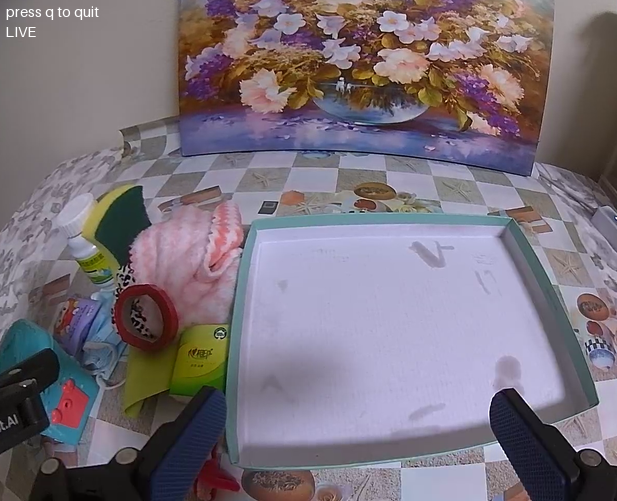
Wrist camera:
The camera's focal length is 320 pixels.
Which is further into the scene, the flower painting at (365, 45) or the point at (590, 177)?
The point at (590, 177).
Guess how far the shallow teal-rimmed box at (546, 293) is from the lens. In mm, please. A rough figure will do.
About 247 millimeters.
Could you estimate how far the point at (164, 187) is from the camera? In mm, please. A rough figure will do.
About 450 millimeters.
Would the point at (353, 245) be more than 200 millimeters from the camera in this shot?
Yes.
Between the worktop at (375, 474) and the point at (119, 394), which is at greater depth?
The point at (119, 394).
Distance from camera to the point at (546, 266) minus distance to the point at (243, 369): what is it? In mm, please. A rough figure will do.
About 59 millimeters.
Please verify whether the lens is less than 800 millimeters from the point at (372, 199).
Yes.
